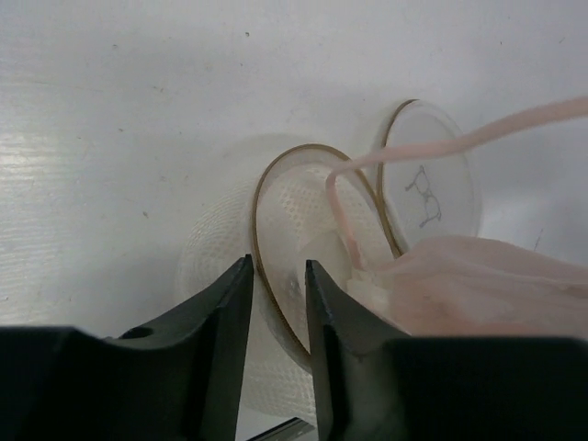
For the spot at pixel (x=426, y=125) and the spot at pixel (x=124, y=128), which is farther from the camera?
The spot at pixel (x=426, y=125)
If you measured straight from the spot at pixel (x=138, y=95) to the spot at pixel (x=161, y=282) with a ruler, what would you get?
0.114 metres
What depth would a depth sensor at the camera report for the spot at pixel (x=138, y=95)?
0.214 metres
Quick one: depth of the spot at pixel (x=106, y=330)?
0.205 metres
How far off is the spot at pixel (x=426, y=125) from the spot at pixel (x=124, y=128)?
0.267 metres
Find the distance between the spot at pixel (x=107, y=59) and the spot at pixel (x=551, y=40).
0.549 metres
